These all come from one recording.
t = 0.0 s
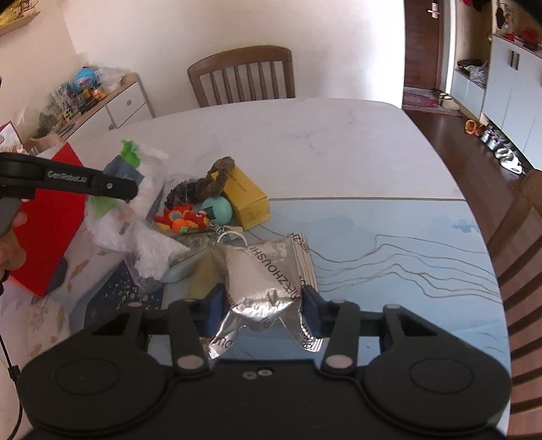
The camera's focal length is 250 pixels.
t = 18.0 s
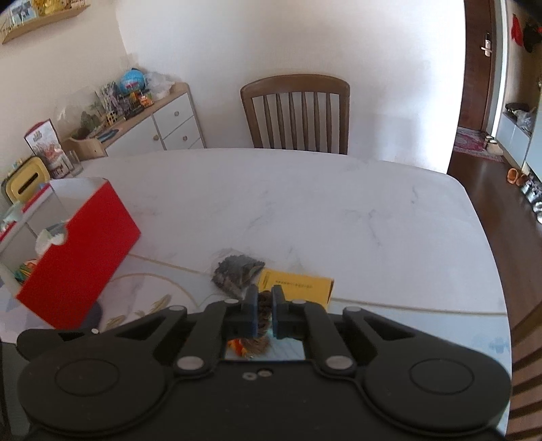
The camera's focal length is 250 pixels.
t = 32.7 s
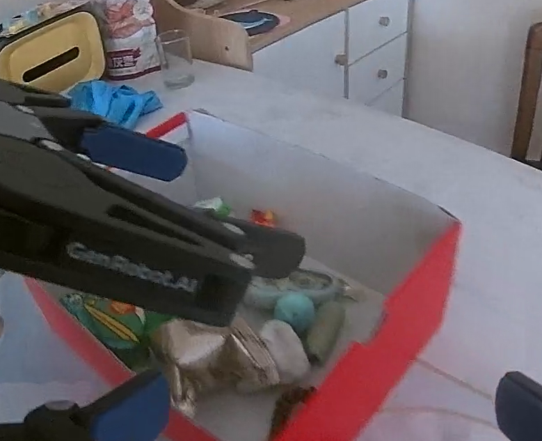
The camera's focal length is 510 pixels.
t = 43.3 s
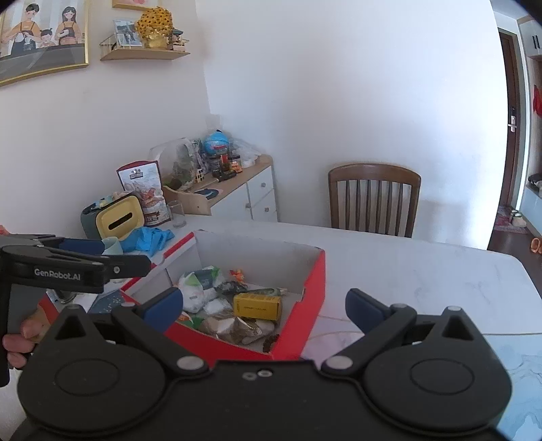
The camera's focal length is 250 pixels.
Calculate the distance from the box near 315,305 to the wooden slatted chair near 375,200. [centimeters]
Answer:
roughly 94.1 centimeters
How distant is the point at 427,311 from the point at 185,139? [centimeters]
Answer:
roughly 108.9 centimeters
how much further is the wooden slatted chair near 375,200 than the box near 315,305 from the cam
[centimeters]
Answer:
roughly 77.5 centimeters
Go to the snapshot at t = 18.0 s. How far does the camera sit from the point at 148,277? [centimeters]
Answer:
roughly 30.8 centimeters
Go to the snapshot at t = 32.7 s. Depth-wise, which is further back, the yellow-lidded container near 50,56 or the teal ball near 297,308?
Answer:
the yellow-lidded container
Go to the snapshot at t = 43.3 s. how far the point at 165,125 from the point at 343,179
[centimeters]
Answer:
roughly 88.3 centimeters
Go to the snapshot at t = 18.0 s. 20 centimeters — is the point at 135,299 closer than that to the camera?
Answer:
no
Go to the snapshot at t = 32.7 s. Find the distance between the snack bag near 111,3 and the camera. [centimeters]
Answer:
roughly 73.9 centimeters
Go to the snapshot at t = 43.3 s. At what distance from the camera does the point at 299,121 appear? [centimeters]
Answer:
roughly 117.7 centimeters
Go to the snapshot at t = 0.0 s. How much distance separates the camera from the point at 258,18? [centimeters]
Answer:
roughly 77.7 centimeters
